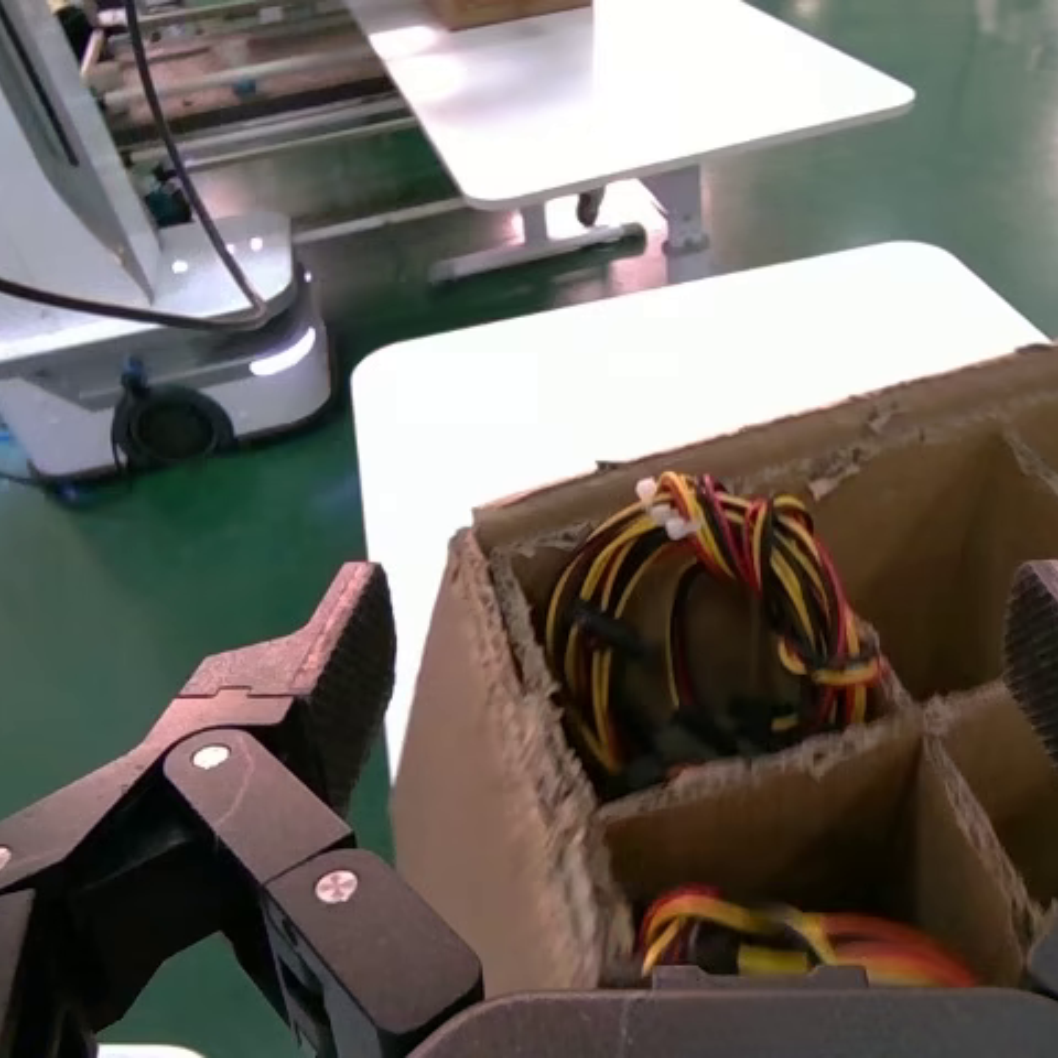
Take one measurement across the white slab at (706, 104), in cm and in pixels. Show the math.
Physical size ≈ 68.4 cm
Opposite edges: (408, 104), (911, 104)
Size in pixels = 911 - 408 = 503 px
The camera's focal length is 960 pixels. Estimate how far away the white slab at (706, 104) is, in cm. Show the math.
Depth = focal length * physical size / size in pixels = 960 * 68.4 / 503 = 130.5 cm
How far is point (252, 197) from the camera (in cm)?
280.3
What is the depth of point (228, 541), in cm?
175.1
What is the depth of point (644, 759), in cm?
31.2
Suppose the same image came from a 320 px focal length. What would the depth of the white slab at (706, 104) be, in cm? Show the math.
Depth = focal length * physical size / size in pixels = 320 * 68.4 / 503 = 43.5 cm
